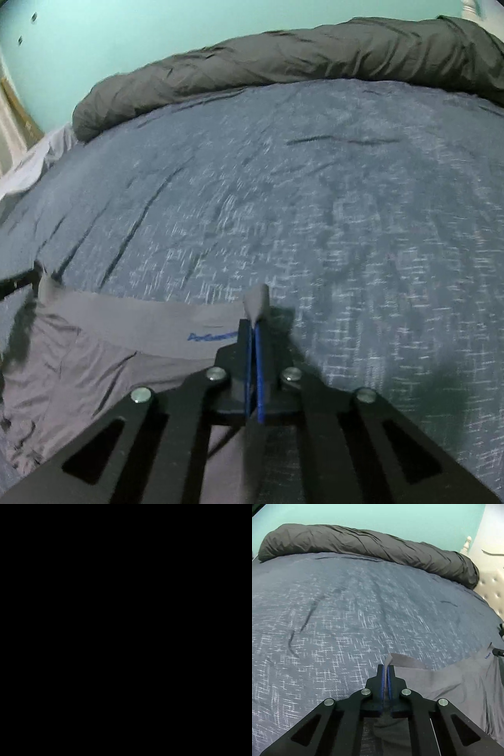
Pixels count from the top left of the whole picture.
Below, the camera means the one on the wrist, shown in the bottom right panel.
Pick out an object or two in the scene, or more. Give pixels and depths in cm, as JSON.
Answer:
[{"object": "bed", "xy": [346, 612], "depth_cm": 21.1}, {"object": "dark duvet", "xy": [365, 546], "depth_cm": 55.0}]

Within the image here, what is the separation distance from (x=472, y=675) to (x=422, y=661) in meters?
0.12

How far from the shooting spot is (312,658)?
0.13 metres

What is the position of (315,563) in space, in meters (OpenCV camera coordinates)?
(-0.253, -0.266, 0.375)

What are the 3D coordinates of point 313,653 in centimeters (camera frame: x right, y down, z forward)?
(-8.6, 3.0, 13.8)

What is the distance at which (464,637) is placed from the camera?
0.27 meters

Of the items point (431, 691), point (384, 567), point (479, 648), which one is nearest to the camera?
point (431, 691)

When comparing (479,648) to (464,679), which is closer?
(464,679)

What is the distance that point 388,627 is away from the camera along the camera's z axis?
0.691 feet

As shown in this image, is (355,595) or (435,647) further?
(355,595)

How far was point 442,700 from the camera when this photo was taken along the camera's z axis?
60mm

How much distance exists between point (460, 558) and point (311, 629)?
110.7 centimetres

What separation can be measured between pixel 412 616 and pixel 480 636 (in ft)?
0.95

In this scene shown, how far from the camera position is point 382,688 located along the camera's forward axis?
8.2 cm

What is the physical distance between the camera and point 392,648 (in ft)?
0.59

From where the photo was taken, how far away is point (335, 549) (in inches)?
20.18

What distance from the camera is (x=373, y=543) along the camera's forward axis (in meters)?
0.56

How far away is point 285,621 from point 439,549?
3.616ft
